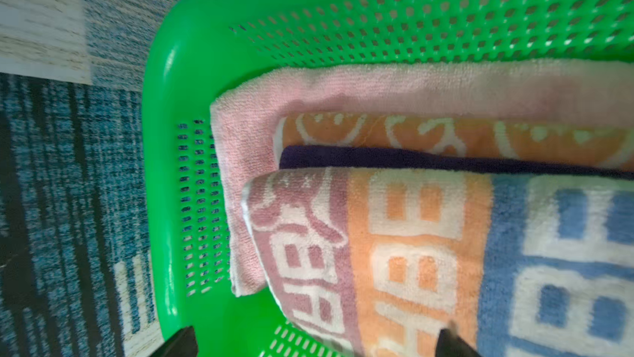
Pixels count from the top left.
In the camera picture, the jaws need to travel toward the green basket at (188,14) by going up.
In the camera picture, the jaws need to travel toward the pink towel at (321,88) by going up.
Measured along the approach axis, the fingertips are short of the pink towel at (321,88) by 5 inches.
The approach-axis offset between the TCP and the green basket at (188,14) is 4 inches.
